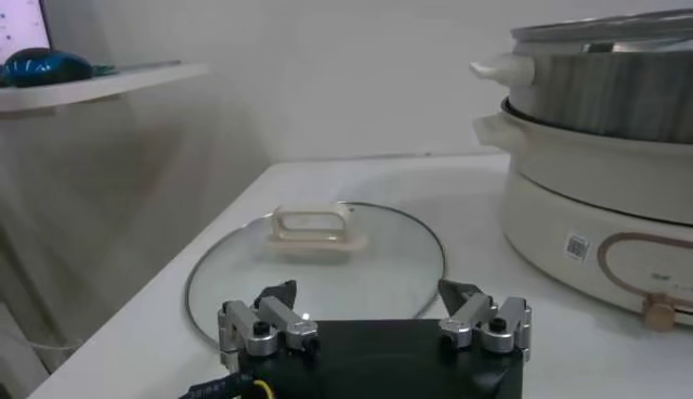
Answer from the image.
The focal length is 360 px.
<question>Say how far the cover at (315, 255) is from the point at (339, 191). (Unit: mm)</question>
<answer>Approx. 191 millimeters</answer>
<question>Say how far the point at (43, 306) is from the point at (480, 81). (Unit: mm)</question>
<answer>Approx. 1309 millimeters</answer>
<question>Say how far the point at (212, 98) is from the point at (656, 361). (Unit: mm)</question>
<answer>Approx. 743 millimeters</answer>
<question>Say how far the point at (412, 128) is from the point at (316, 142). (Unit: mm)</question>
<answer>Approx. 191 millimeters</answer>
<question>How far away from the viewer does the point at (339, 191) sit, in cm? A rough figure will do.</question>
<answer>Approx. 59 centimeters</answer>
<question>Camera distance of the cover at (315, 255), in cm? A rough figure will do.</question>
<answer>Approx. 42 centimeters</answer>
